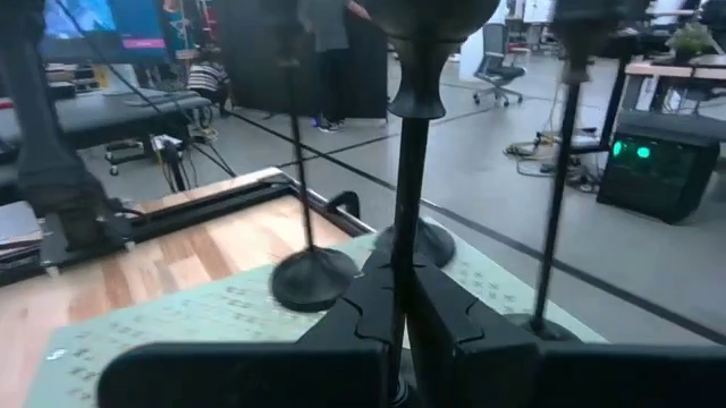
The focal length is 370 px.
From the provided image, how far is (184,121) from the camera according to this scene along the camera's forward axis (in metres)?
1.025

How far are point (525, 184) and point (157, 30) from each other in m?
2.438

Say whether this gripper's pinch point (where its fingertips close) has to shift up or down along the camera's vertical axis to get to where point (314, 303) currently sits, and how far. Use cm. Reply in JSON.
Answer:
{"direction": "down", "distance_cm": 4.9}

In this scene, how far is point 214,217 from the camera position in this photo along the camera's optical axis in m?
0.699

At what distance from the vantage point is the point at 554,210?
0.167 meters

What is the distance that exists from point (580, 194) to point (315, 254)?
261.2cm

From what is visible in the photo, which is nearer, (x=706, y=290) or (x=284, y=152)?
(x=706, y=290)

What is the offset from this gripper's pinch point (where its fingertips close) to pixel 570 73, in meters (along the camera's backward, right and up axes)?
(-0.030, 0.068, 0.069)

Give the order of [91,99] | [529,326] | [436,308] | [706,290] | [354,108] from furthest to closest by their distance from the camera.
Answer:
[354,108], [706,290], [91,99], [529,326], [436,308]

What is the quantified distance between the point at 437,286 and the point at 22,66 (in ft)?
2.192

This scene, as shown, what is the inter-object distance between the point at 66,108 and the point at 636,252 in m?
2.419

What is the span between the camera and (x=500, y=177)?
2.729 m

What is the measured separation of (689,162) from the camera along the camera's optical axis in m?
1.938

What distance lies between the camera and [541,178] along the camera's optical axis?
268.6 centimetres

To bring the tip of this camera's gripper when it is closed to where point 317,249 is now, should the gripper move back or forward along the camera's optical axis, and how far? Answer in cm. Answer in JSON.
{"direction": "forward", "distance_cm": 17.7}

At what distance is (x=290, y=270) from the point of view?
0.892 feet

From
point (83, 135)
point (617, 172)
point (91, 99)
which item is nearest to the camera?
point (83, 135)

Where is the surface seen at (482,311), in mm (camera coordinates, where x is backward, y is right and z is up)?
(-69, 22, -20)

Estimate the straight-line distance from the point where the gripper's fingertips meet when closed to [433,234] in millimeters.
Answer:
209

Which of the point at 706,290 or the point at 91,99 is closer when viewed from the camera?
the point at 91,99

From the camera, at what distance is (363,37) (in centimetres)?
367.4

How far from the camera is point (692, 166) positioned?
6.317 ft

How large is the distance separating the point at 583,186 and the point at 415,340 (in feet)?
9.267

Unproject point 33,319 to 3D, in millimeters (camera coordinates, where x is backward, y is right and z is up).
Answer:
(-470, -429, -148)

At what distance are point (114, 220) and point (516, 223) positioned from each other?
2005 mm

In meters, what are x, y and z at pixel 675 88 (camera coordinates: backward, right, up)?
(-2.182, 1.872, 0.701)

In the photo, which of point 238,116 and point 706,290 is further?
point 238,116
